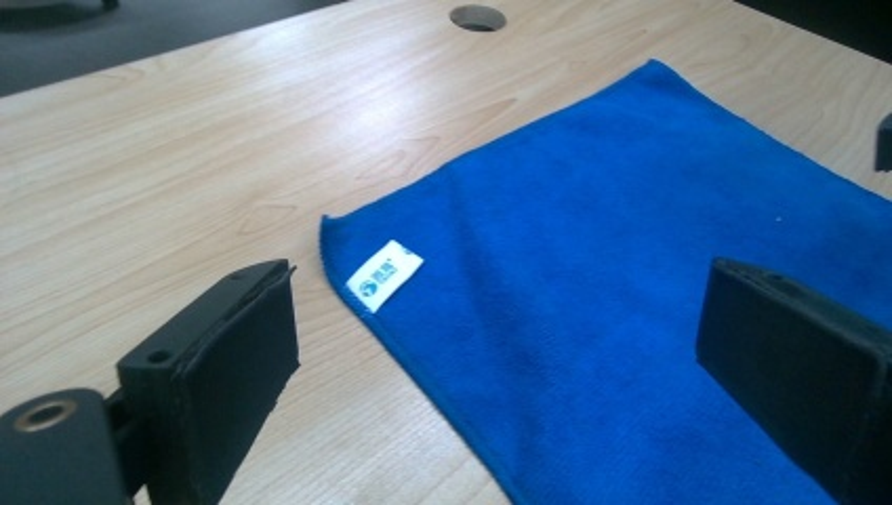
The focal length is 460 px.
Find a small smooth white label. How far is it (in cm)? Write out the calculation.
Position in the image: (383, 274)
Edge pixels: (358, 299), (408, 248)
Apparent size = √((408 - 358)² + (299 - 248)²) = 71 px
True size ≈ 3.6 cm
Distance = focal length × true size / apparent size = 460 × 3.6 / 71 = 23.3 cm
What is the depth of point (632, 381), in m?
0.192
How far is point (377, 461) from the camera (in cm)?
16.8
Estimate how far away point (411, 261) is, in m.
0.223
